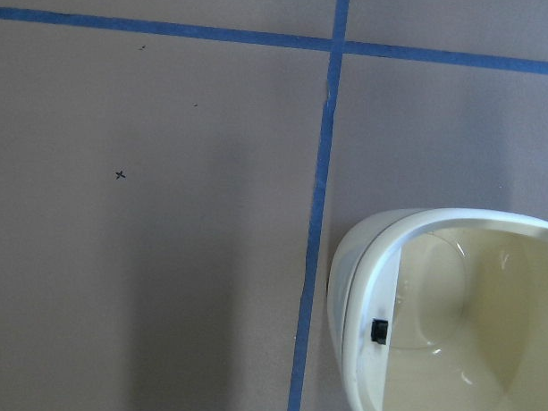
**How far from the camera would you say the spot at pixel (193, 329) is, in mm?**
345 millimeters.

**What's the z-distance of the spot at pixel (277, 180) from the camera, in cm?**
34.2 centimeters.

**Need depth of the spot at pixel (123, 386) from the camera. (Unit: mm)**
346 millimeters.

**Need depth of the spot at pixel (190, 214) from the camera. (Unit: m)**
0.344 meters.

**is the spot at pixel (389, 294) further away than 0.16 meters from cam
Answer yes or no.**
Yes.

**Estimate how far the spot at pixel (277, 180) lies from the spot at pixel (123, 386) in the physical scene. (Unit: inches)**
8.5 inches.

